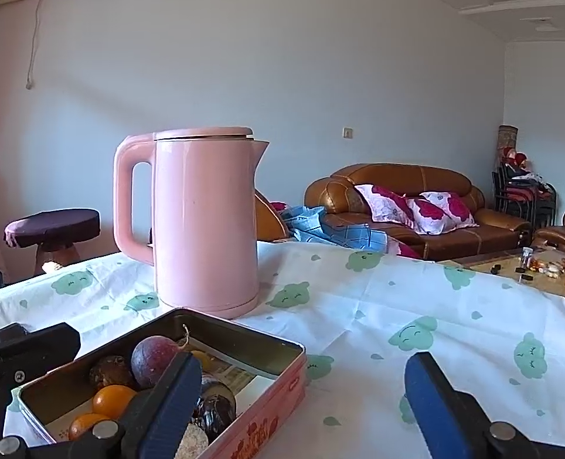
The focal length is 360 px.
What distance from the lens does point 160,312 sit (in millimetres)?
439

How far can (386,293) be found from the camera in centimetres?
44.2

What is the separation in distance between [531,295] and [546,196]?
3940 mm

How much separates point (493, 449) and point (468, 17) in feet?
15.51

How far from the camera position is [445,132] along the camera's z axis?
3.52 meters

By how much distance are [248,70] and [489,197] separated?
3249 mm

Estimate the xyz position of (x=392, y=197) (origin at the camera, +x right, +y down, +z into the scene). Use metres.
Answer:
(0.814, -0.243, 2.578)

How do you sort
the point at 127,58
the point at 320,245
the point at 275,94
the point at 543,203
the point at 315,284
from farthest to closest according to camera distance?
the point at 543,203, the point at 275,94, the point at 127,58, the point at 320,245, the point at 315,284

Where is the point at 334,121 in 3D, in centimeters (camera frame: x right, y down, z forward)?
(43.5, -92.6, 294.4)

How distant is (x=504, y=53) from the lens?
379.3cm

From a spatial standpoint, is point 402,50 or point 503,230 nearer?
point 503,230

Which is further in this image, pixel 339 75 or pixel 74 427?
pixel 339 75

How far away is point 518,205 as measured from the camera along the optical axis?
335.3cm

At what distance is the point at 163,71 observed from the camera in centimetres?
226.8

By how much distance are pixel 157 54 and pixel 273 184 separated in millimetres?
1340

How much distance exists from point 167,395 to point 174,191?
1.146ft

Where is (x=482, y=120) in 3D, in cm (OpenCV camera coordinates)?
(241.6, -139.3, 378.7)

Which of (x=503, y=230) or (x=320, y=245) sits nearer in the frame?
(x=320, y=245)

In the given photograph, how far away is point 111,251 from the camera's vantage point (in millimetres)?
2344

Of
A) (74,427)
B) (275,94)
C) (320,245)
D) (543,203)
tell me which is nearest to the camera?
(74,427)

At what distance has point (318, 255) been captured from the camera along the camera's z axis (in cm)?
51.7

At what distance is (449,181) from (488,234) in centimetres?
77.3

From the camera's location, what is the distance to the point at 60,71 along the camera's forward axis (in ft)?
6.35
